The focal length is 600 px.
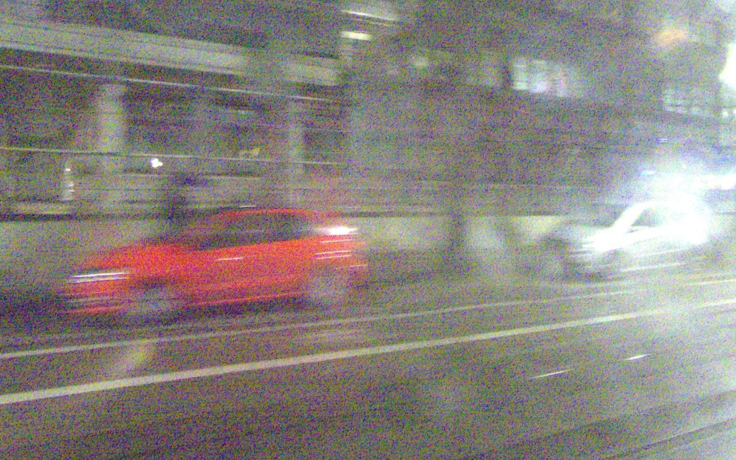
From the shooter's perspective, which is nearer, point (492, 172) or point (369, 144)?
point (369, 144)

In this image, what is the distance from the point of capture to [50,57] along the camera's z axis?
51.8ft

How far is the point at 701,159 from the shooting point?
37.0m

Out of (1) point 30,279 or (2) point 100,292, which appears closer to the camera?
(2) point 100,292

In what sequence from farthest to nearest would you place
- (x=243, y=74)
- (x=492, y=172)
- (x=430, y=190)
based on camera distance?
1. (x=492, y=172)
2. (x=430, y=190)
3. (x=243, y=74)

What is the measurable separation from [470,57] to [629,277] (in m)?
5.42

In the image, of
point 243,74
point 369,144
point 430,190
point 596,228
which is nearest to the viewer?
point 596,228

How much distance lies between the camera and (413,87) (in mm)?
25777

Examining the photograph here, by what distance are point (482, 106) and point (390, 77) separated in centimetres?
645

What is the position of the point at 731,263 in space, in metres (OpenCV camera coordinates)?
(8.92, 0.79, 14.57)

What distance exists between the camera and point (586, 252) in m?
11.8

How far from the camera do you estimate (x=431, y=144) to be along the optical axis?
26692mm

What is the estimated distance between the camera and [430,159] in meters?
26.7

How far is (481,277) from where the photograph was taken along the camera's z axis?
1052 cm

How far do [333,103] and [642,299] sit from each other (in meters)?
16.8

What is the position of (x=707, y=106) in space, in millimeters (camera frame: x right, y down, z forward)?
(10072, -3528, 17406)

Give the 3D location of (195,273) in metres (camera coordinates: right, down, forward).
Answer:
(-2.21, 0.53, 7.76)

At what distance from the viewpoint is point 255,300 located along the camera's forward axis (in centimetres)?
864

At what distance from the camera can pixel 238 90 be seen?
61.2ft

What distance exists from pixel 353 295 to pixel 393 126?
592 inches

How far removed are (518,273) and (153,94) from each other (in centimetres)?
1504

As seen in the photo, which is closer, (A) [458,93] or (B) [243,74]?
(A) [458,93]

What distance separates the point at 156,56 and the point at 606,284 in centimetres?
1406
